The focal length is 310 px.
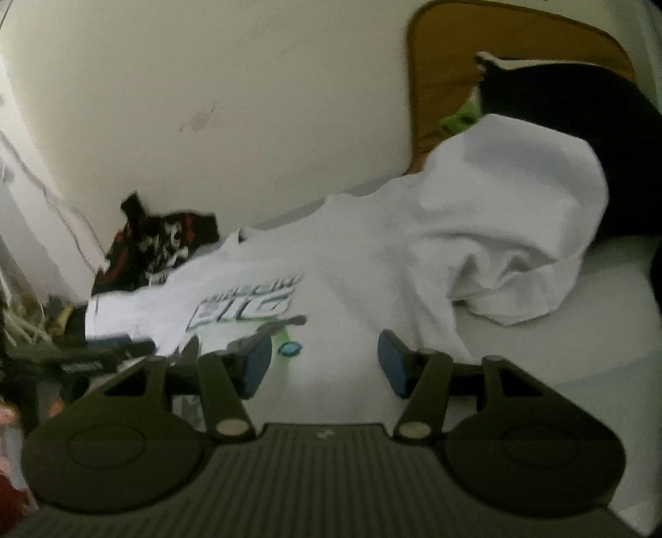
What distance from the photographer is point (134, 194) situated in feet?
1.68

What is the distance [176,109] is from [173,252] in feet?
0.96

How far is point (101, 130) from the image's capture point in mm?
416

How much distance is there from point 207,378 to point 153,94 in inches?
19.43

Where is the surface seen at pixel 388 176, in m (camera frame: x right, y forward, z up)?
(0.074, 0.389, 0.130)

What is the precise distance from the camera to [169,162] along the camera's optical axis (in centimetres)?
45.0

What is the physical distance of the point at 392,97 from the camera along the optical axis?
314 mm

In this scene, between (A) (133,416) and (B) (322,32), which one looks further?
(B) (322,32)

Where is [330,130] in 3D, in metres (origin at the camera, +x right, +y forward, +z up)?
(-0.004, 0.364, 0.184)

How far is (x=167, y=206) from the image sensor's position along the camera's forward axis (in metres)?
0.52

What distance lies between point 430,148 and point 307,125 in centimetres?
16.0

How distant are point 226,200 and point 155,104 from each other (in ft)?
0.70

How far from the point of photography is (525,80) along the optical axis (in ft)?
0.53

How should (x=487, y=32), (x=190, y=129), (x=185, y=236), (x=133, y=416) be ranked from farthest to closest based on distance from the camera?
(x=185, y=236), (x=190, y=129), (x=487, y=32), (x=133, y=416)

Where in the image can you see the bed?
(612, 298)

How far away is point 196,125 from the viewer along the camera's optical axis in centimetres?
39.5

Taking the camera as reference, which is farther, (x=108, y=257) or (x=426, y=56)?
(x=108, y=257)

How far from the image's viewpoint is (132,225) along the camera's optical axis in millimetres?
526
